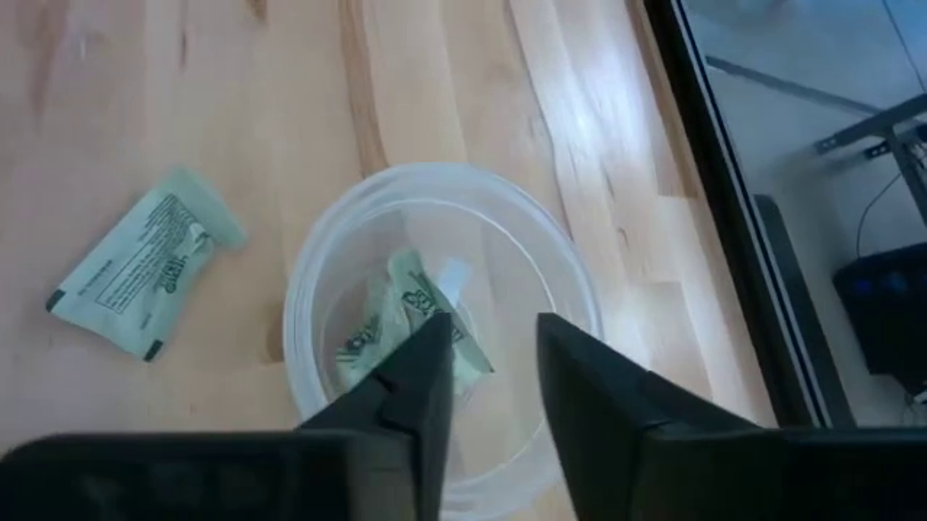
Grasp planning: width of the packet at pixel column 120, row 295? I need it in centimeters. A rough figure will do.
=> 3
How long is the packet at pixel column 120, row 295 physically? I need it in centimeters. A rough figure will do.
=> 6
